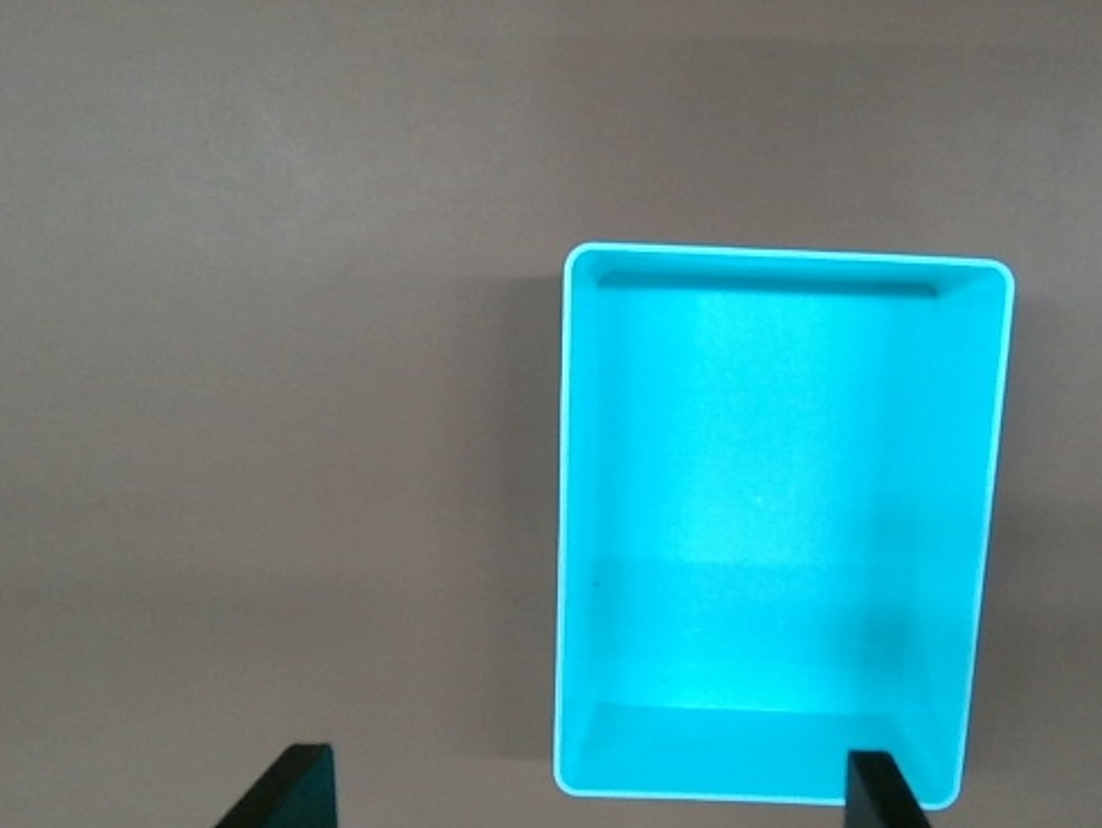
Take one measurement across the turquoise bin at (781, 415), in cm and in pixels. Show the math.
True span: about 23.9 cm
Edge pixels: (560, 518), (987, 534)
Span in pixels = sqrt((987 - 560)^2 + (534 - 518)^2) = 427 px
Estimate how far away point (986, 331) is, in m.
0.474
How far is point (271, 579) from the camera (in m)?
0.594
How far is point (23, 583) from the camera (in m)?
0.598
